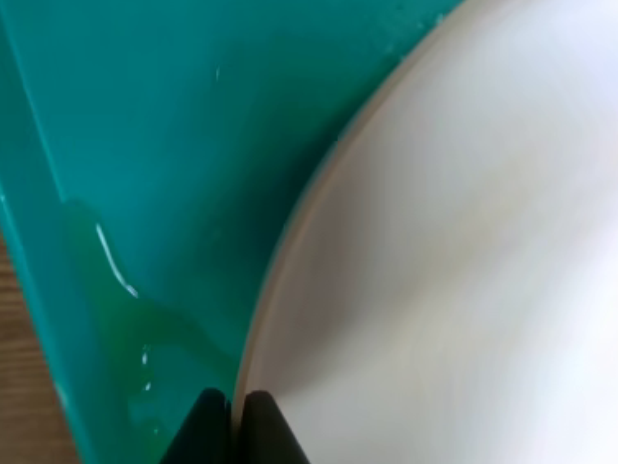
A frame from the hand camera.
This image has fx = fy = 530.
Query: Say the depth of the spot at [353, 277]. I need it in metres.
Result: About 0.106 metres.
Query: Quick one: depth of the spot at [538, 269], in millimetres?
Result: About 122 millimetres.
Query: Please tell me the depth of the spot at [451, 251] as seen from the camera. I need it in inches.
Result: About 4.4 inches.
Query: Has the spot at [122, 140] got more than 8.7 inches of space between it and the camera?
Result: No.
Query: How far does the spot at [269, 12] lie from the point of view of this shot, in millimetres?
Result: About 152 millimetres.
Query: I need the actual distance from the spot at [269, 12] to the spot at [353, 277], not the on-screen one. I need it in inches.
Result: About 3.5 inches.
